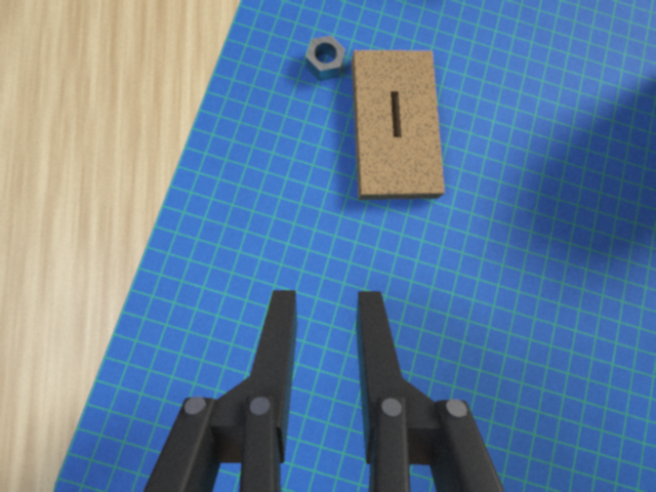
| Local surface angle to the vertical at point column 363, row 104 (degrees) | 90 |
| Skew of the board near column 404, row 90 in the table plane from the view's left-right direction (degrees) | 88 |
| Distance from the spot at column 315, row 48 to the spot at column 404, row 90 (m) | 0.05 |
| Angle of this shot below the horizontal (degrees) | 80 |
